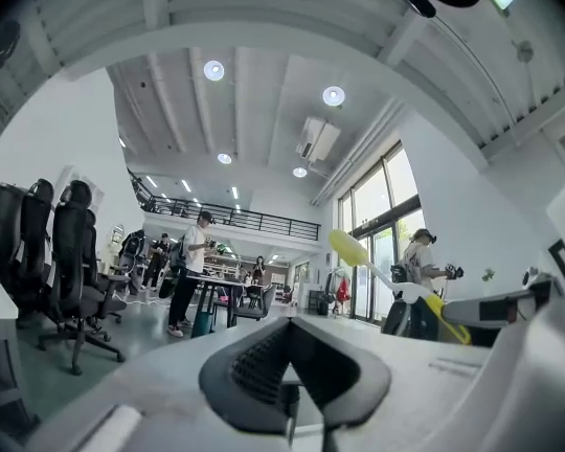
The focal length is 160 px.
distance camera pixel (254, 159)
about 6.72 m
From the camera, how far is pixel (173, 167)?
about 6.42 m
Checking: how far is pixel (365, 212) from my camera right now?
about 4.28 m
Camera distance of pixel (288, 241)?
about 6.12 m
